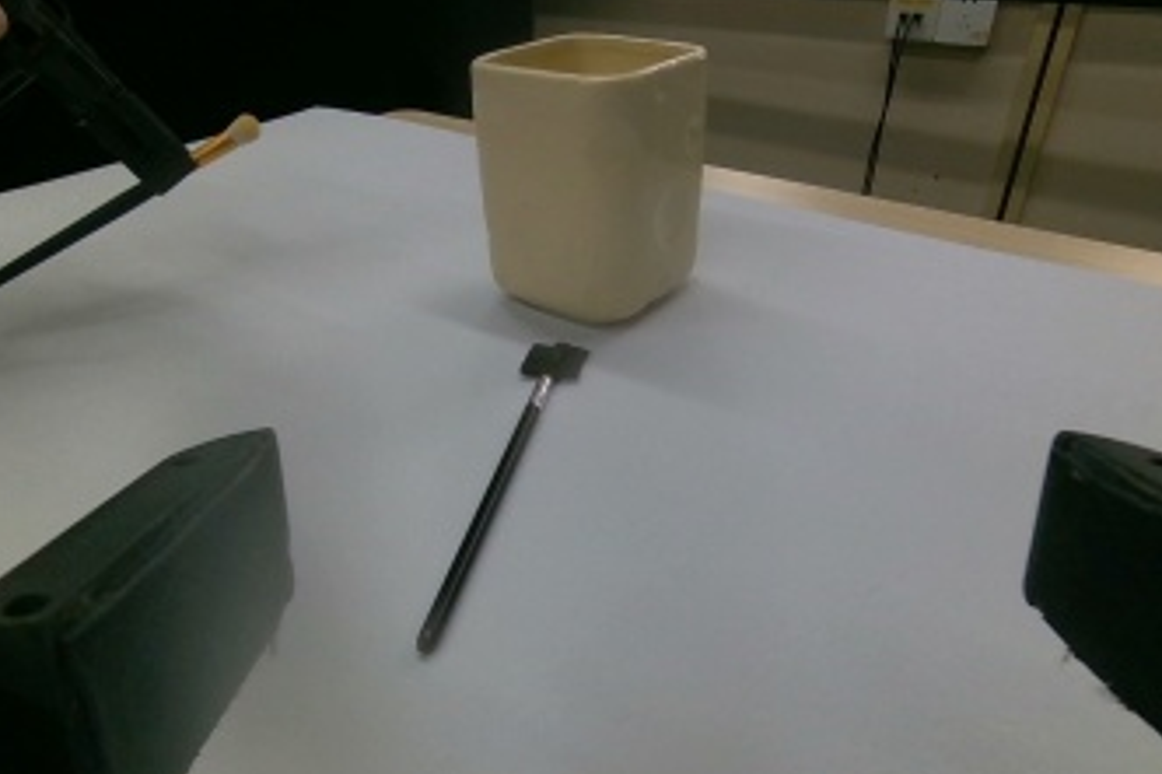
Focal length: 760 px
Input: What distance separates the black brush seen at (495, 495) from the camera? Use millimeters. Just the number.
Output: 255
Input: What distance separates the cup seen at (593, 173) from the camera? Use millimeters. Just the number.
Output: 303
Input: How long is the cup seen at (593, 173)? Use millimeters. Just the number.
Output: 139
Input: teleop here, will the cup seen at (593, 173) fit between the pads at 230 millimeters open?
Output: yes
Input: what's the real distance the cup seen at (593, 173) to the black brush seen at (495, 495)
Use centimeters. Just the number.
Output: 14
